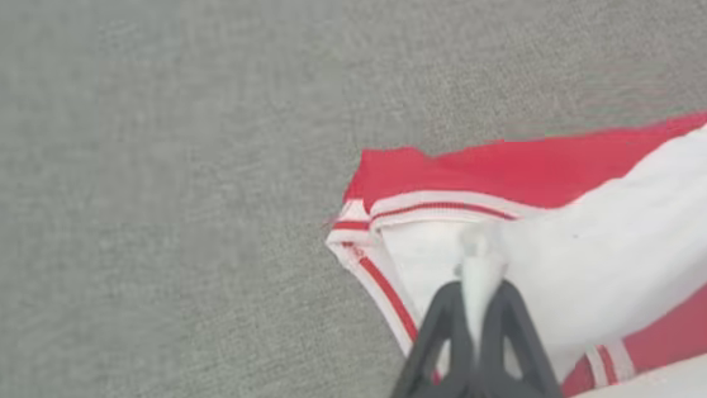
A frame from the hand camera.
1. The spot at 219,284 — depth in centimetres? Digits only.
23.9
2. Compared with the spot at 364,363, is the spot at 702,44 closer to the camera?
No
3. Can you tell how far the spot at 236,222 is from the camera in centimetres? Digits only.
25.0
